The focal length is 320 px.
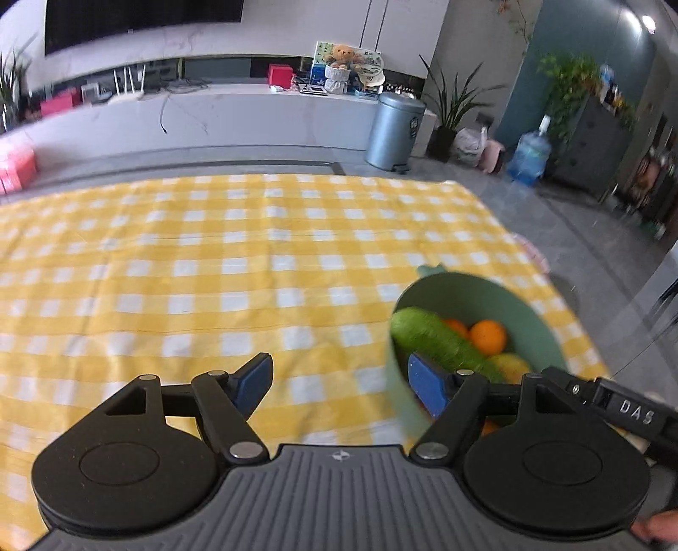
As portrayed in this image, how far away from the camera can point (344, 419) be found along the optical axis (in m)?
0.266

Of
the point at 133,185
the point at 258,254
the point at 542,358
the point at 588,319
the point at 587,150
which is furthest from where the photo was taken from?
the point at 587,150

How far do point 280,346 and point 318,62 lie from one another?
69.37 inches

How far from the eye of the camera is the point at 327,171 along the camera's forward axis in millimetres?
1496

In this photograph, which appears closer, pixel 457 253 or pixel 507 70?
pixel 457 253

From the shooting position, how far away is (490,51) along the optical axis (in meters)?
1.587

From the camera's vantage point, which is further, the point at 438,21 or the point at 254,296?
the point at 438,21

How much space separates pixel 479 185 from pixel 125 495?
6.915 feet

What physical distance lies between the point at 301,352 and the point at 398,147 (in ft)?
4.860

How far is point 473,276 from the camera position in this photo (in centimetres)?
31.5

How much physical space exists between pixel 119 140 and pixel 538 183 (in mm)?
3015

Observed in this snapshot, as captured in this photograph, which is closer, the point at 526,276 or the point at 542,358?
the point at 542,358

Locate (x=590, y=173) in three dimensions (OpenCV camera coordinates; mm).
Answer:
(2416, -1055, 2231)

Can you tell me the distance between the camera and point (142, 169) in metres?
1.250

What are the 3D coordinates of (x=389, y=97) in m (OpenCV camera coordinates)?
(0.245, -0.937, 1.397)

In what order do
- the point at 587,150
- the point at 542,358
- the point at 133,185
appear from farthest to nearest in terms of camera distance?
the point at 587,150
the point at 133,185
the point at 542,358

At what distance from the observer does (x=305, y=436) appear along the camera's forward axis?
0.248 metres

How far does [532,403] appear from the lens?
7.2 centimetres

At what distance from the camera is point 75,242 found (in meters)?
0.340

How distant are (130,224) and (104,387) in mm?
257

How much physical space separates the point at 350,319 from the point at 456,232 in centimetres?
28.9

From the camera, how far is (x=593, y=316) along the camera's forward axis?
1133mm

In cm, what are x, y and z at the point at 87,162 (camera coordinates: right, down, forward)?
(-141.3, -67.0, 123.8)
